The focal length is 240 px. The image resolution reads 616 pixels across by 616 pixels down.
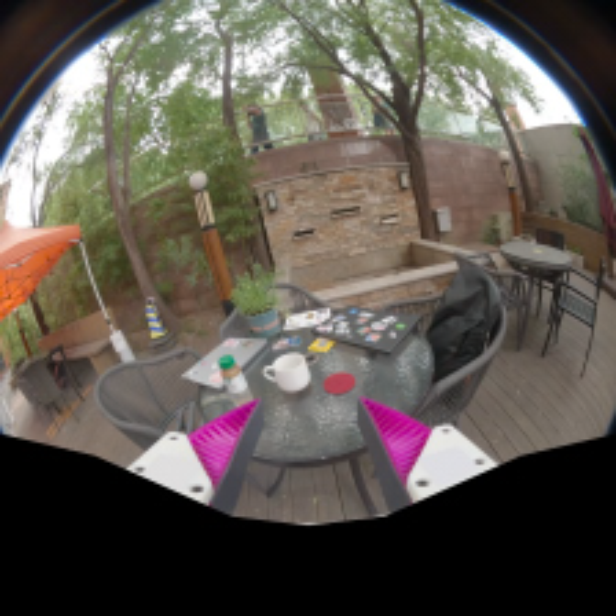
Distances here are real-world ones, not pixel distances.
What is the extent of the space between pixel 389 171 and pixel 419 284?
7.903 feet

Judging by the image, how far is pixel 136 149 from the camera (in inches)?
86.03

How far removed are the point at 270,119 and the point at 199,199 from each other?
191.0 centimetres

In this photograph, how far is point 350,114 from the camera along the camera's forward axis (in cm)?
307.8

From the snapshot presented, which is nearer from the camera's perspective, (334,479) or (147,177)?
(334,479)

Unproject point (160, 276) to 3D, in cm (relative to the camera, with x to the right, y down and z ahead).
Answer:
(-215.6, -44.8, 303.4)

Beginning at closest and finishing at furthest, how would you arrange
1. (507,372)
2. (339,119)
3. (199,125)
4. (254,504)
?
(254,504)
(507,372)
(199,125)
(339,119)

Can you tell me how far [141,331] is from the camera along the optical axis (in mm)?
3246

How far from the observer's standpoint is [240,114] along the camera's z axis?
9.137 feet

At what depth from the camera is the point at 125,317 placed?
122.72 inches

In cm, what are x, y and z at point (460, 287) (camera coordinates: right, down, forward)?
(57.9, -7.4, 78.0)

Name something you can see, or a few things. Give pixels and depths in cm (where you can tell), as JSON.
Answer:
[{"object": "round glass-topped patio table", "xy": [298, 430]}, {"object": "white cup", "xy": [287, 369]}, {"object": "orange umbrella", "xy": [28, 262]}, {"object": "stone fireplace", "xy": [345, 207], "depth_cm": 359.9}]

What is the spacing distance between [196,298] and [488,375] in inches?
140.38

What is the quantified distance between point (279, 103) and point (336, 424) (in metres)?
4.346

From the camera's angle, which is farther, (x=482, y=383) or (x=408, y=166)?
(x=408, y=166)

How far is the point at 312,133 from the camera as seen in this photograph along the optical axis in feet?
10.306

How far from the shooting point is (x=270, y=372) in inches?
29.95

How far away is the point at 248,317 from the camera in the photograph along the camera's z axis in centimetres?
98.4
